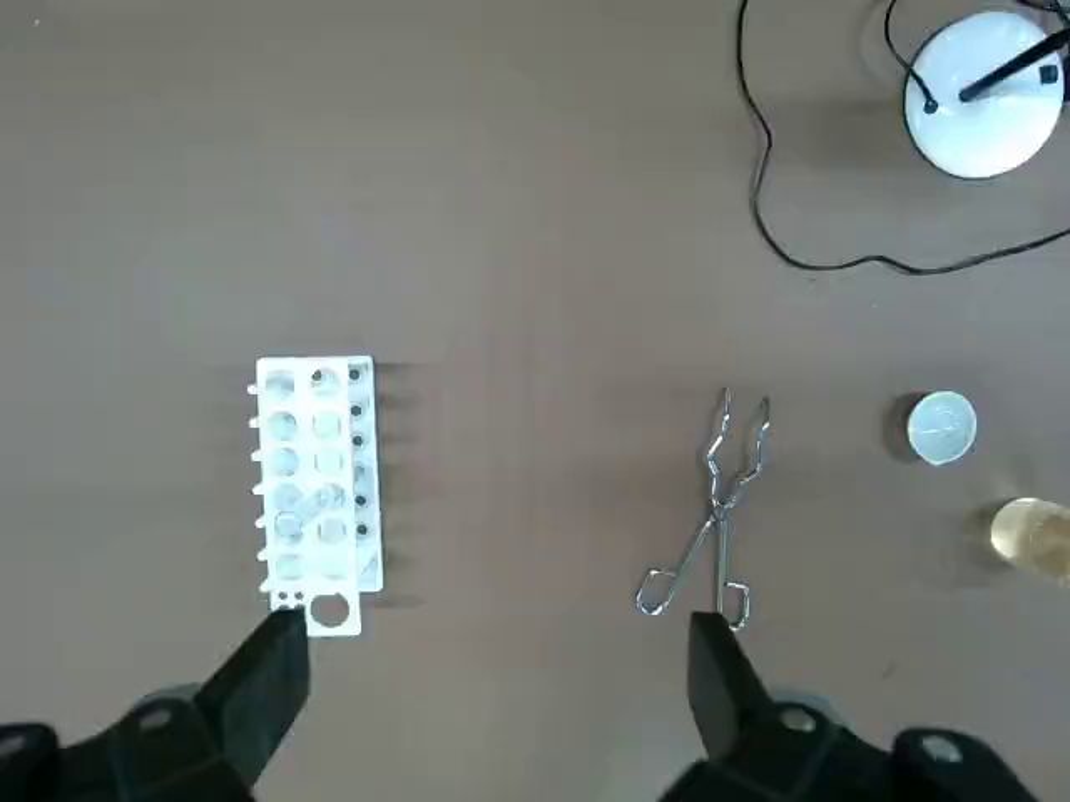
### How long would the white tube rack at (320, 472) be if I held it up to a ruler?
22.5 cm

